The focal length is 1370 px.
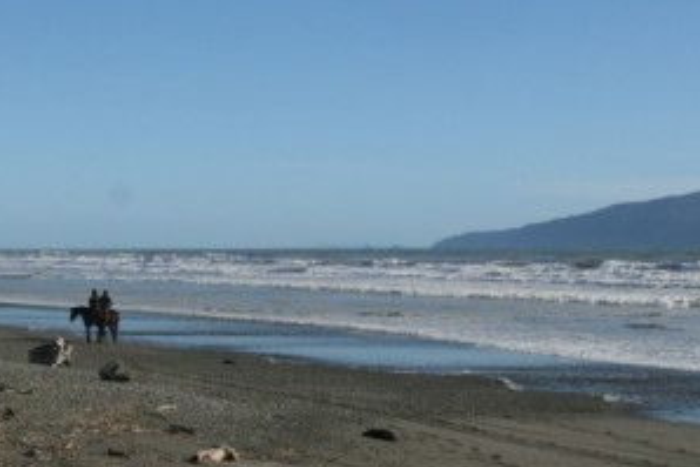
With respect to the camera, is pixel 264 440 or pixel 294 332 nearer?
pixel 264 440

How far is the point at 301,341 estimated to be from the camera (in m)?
29.6

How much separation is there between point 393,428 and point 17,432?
4.38m

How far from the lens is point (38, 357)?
21.5 m

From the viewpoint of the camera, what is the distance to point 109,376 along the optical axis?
19342 mm

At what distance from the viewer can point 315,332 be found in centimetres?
3253

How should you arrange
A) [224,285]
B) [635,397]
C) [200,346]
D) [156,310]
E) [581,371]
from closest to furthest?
[635,397] → [581,371] → [200,346] → [156,310] → [224,285]

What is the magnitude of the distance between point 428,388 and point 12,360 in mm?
6975

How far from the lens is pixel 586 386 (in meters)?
21.0

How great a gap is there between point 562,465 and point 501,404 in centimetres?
515

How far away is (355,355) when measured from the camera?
2623 centimetres

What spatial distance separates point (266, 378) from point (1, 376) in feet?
14.3

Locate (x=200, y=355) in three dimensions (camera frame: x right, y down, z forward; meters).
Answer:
(-2.70, 2.22, 24.94)

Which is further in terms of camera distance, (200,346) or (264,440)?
(200,346)

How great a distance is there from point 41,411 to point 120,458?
3150 millimetres

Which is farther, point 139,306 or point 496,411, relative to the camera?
point 139,306

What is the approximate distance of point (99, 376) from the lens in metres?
19.6

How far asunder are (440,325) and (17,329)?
10600mm

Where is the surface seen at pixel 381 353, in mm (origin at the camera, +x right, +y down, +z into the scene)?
(628, 2363, 26881)

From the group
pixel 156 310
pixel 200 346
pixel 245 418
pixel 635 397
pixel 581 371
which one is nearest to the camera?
pixel 245 418

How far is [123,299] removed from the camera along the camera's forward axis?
47.2 metres

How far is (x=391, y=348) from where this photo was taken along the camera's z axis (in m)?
28.0

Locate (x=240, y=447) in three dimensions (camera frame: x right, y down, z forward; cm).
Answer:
(-106, 208, 1334)
